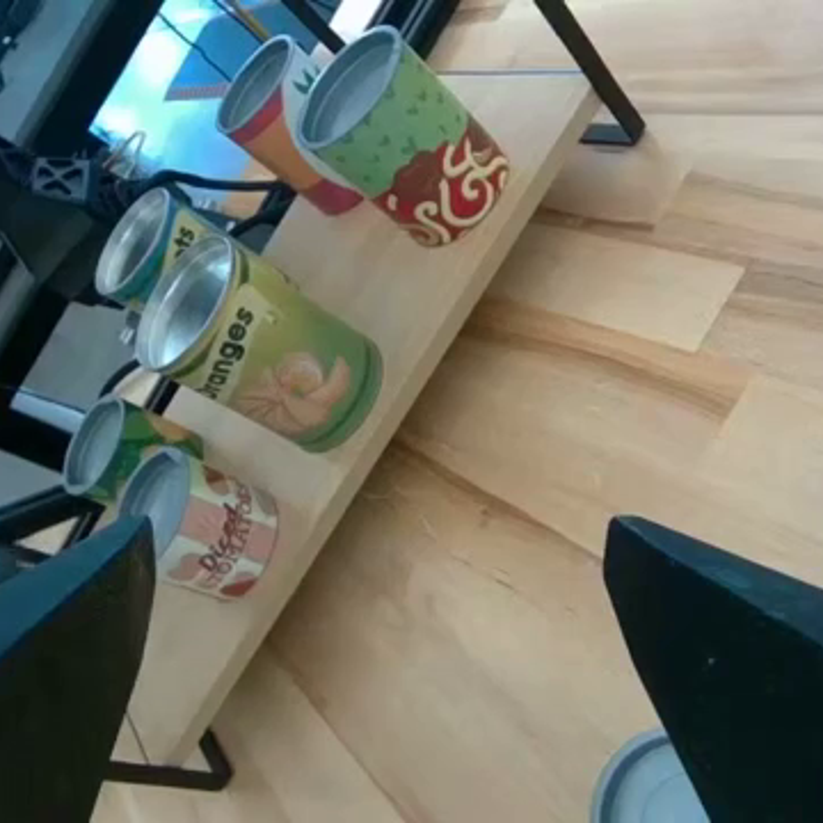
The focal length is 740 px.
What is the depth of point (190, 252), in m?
0.338
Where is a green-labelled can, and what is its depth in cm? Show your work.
Position in the image: (122, 435)
Endpoints: (113, 502), (152, 414)
Size in the image = √((152 - 113)² + (502 - 414)²) = 96 px
Real size ≈ 5.5 cm
Distance = focal length × real size / size in the image = 740 × 5.5 / 96 = 42.4 cm
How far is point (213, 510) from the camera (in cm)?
35.1
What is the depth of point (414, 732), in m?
0.326
